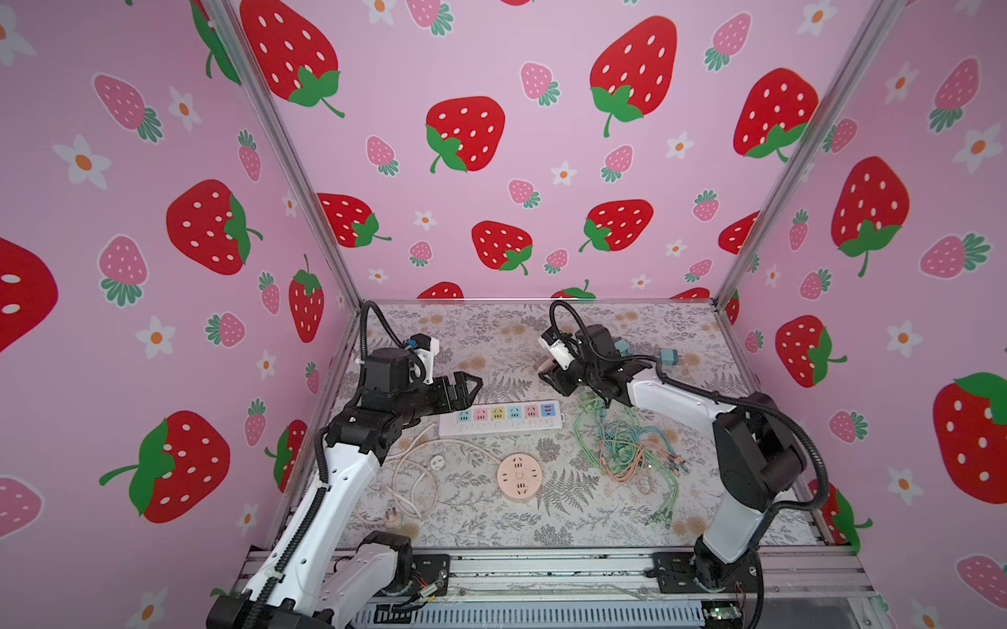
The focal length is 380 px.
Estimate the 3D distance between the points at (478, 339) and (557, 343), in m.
0.40
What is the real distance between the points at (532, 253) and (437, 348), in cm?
55.5
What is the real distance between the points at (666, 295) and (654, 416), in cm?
47.8
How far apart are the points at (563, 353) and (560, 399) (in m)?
0.22
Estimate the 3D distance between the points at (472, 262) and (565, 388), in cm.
53.5
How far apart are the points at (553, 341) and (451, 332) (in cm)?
45.5
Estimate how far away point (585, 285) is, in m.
1.24
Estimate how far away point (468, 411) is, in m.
0.96
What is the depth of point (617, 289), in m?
1.25
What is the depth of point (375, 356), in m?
0.57
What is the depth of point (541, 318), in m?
1.20
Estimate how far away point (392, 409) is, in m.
0.57
